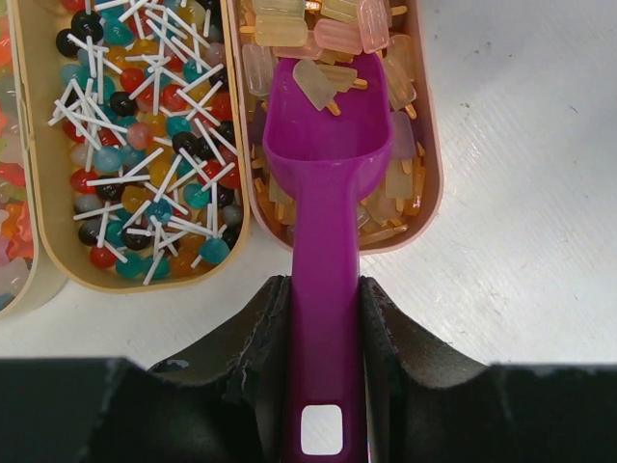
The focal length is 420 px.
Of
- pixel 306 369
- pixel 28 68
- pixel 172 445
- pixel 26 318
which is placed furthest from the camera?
pixel 26 318

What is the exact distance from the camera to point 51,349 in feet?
0.820

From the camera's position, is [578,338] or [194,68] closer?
[194,68]

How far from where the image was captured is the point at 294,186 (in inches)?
6.60

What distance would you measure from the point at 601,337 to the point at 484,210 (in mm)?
116

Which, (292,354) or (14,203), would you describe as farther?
(14,203)

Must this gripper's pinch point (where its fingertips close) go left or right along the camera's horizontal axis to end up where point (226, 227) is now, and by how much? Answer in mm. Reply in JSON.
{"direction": "left", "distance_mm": 52}

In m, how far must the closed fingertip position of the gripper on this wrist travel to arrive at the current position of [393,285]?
0.119

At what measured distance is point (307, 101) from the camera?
0.217 m

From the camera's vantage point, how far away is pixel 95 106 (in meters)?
0.223

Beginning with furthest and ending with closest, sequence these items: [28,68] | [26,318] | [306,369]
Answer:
1. [26,318]
2. [28,68]
3. [306,369]

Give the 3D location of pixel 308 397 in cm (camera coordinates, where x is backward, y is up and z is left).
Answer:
(-11.1, -4.4, 0.0)

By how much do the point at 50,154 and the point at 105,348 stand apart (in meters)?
0.113

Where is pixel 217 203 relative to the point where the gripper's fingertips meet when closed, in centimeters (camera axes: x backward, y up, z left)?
(-7.6, 3.5, 5.5)

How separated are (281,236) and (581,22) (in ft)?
0.808

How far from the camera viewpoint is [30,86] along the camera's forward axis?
8.47 inches

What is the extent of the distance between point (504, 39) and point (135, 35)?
0.226 m

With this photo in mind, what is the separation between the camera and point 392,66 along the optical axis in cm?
23.0

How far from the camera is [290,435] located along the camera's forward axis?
10.5 centimetres

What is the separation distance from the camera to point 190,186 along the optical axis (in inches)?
9.24

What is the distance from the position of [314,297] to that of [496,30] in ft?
0.773

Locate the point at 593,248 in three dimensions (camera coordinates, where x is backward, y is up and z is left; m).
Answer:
(-0.263, -0.011, -0.188)

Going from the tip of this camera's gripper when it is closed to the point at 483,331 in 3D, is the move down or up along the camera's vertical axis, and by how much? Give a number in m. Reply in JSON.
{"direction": "down", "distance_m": 0.044}

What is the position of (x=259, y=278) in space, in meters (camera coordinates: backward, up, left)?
(-0.255, -0.028, 0.029)

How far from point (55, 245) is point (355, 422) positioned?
7.01 inches

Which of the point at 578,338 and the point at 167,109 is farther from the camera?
the point at 578,338

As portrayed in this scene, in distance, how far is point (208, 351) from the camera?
0.270 ft
